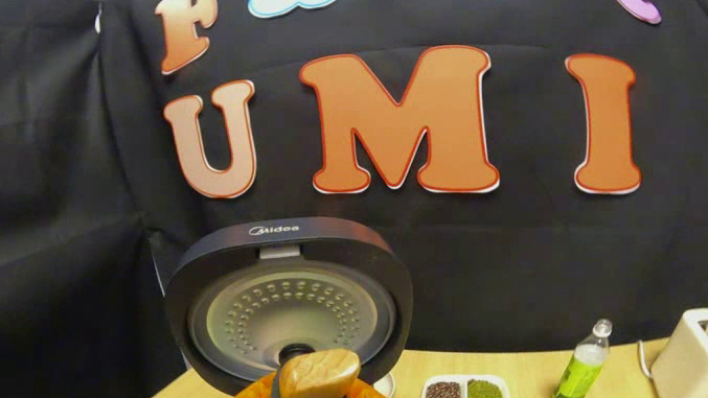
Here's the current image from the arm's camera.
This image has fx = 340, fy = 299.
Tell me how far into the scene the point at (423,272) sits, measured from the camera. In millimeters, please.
Roughly 679 millimeters

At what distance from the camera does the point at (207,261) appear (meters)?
Roughly 0.234 meters

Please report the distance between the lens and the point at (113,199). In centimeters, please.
Roughly 83.5 centimeters

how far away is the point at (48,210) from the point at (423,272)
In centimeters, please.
Roughly 95.4 centimeters

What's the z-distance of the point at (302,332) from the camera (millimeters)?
Roughly 307 millimeters

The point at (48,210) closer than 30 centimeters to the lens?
Nope

